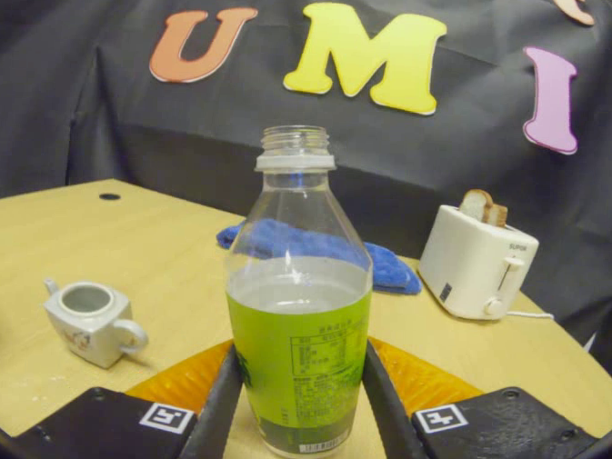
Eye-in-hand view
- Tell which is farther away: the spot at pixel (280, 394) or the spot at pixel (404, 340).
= spot at pixel (404, 340)
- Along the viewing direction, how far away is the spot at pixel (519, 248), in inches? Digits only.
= 13.2
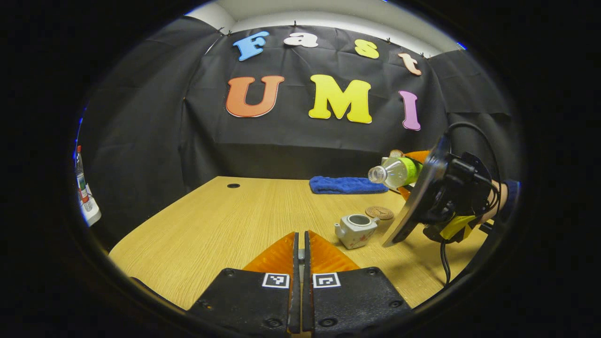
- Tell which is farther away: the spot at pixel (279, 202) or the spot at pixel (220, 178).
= spot at pixel (220, 178)
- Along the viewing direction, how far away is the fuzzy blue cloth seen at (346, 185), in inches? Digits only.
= 22.4
